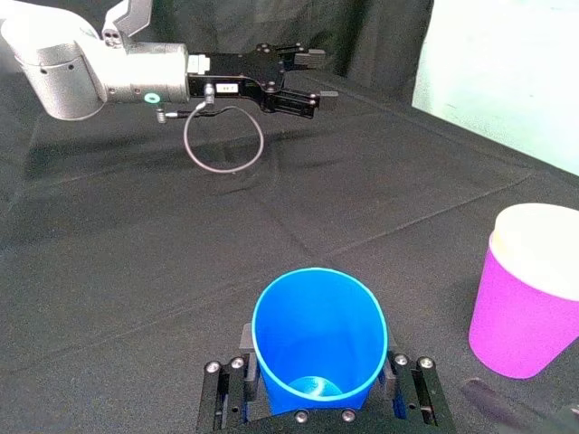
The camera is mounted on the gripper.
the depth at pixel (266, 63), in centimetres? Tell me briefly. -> The depth of pixel (266, 63) is 36.4 centimeters.
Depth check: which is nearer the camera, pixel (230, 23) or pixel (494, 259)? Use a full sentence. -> Comparing how far pixel (230, 23) and pixel (494, 259) are from the camera, the nearer is pixel (494, 259).
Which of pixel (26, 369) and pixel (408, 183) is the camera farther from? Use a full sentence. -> Between pixel (26, 369) and pixel (408, 183), the more distant from the lens is pixel (408, 183).
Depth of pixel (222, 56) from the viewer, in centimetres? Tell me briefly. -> Judging by eye, pixel (222, 56) is 36.3 centimeters from the camera.
